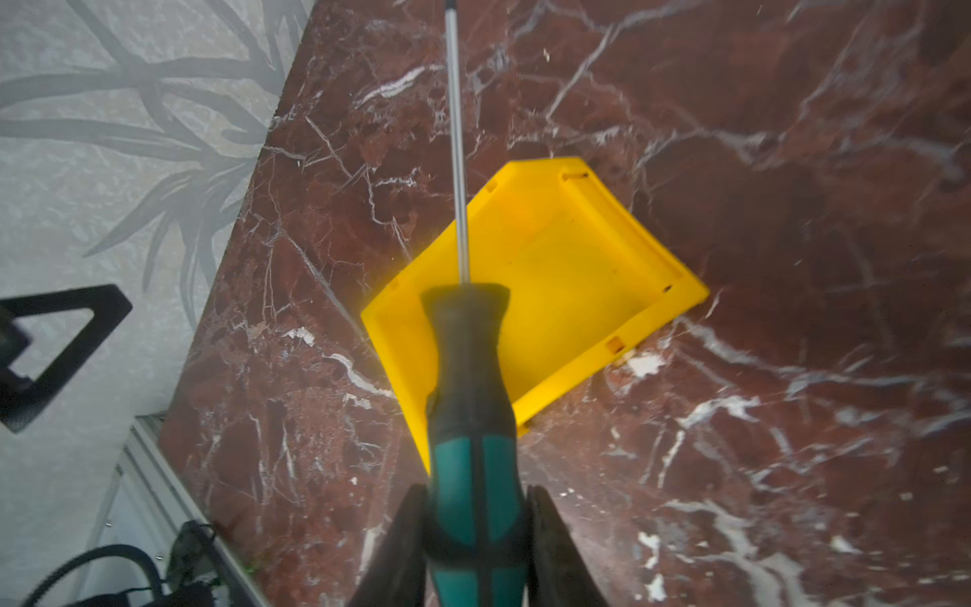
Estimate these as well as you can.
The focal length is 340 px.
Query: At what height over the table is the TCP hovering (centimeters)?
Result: 16.6cm
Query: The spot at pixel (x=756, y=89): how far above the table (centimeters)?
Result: 0.0cm
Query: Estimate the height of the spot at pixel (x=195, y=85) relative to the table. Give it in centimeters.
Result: 7.1cm
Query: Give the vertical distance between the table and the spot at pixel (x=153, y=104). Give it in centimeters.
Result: 10.2cm
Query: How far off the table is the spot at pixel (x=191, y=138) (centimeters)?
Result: 5.5cm
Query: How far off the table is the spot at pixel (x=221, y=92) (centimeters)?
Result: 4.0cm
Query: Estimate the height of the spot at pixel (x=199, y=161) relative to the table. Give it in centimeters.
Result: 3.8cm
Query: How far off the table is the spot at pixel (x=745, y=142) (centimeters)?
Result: 0.0cm
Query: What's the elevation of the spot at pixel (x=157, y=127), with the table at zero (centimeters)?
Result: 9.1cm
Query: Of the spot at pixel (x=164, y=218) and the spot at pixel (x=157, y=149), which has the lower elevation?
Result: the spot at pixel (x=164, y=218)
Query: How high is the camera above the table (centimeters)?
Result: 25.7cm
